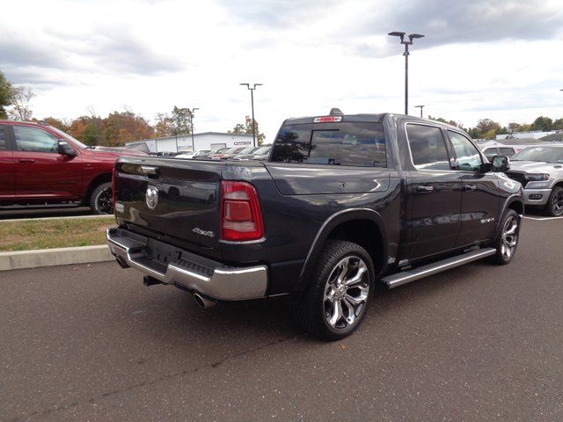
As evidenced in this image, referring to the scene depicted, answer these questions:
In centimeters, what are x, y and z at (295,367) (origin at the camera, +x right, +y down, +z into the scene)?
(10, 110, 290)

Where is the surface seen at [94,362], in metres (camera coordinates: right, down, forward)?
(-1.33, 1.08, 2.93)

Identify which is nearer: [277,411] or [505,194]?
[277,411]

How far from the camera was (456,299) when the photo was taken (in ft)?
13.8

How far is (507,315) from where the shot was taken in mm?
3793

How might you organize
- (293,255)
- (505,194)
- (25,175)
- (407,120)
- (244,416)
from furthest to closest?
1. (25,175)
2. (505,194)
3. (407,120)
4. (293,255)
5. (244,416)

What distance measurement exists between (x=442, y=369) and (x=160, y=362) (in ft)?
6.52

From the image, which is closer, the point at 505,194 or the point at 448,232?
the point at 448,232

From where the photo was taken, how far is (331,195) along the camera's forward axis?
307 cm

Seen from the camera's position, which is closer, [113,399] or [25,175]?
[113,399]

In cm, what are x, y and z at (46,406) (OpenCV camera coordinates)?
(-139, 116, 245)

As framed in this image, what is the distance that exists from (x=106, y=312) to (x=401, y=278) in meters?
2.69

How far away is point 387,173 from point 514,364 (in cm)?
171

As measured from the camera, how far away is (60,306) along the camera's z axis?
3.92 meters

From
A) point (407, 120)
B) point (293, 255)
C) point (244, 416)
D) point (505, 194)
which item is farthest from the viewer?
point (505, 194)

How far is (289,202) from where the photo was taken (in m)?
2.82

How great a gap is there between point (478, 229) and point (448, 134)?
1.19 meters

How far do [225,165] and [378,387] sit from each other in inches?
68.8

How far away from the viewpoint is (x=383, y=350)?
3.15 metres

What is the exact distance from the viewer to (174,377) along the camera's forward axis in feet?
9.04

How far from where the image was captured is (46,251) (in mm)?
5145

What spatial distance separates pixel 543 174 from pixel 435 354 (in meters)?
8.10

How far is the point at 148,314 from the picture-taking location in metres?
3.76
